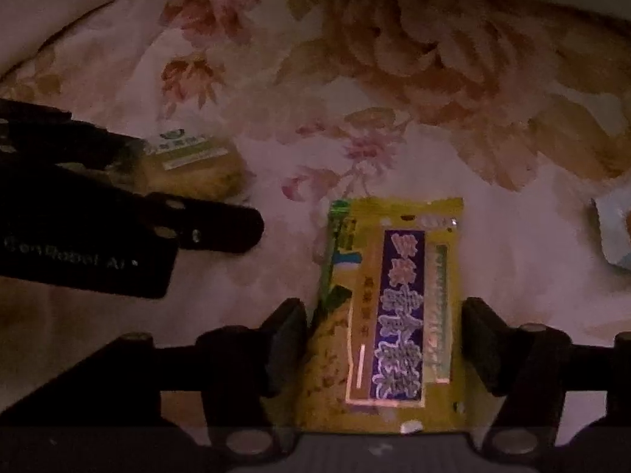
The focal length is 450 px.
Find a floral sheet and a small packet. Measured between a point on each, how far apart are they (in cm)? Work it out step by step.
Floral sheet: at (516, 107), depth ≈ 23.6 cm
Small packet: at (384, 368), depth ≈ 12.3 cm
Difference across the image ≈ 12.3 cm
Depth difference = 23.6 - 12.3 = 11.3 cm
Straight-line distance = sqrt(difference across the image^2 + depth difference^2) = sqrt(12.3^2 + 11.3^2) = 16.7 cm
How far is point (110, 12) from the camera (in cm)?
30.6
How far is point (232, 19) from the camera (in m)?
0.277
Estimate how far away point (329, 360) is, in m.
0.125
